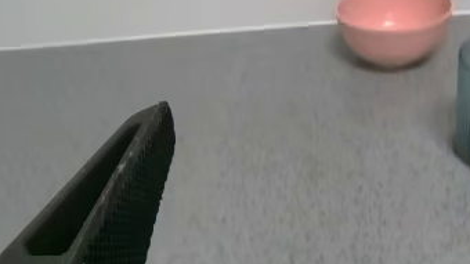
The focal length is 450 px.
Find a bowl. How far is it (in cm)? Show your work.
Location: (393, 15)
Opposite edges: (343, 35), (450, 13)
Span in the image = sqrt((450 - 343)^2 + (35 - 13)^2) = 109 px
Real span: about 13.9 cm
Distance = focal length * real span / span in the image = 450 * 13.9 / 109 = 57.4 cm
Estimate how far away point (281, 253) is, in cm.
38.0
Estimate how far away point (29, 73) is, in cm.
69.3
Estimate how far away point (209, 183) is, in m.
0.455
